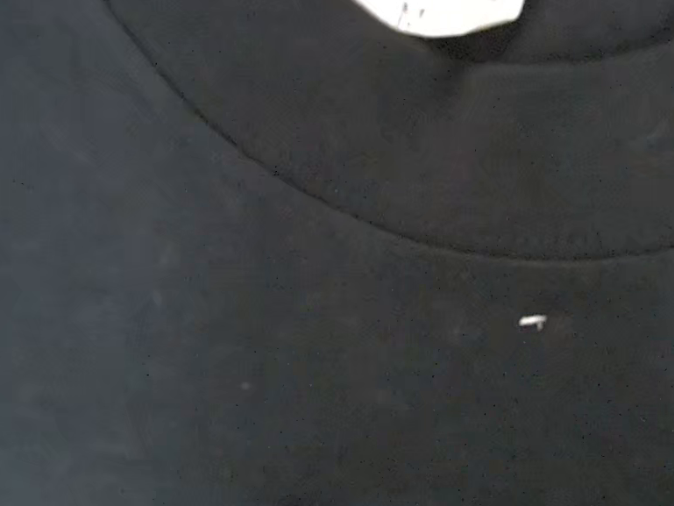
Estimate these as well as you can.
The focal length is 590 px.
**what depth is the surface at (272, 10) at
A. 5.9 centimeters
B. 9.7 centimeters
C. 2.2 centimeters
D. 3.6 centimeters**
B

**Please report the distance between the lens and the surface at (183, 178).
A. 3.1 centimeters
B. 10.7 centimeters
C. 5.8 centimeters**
B

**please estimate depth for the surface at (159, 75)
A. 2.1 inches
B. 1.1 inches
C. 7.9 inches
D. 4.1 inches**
D

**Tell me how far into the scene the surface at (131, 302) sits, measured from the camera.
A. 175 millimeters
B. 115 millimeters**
B

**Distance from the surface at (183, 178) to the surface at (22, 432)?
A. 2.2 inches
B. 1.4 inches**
A

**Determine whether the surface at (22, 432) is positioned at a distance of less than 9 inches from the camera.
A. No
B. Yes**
B

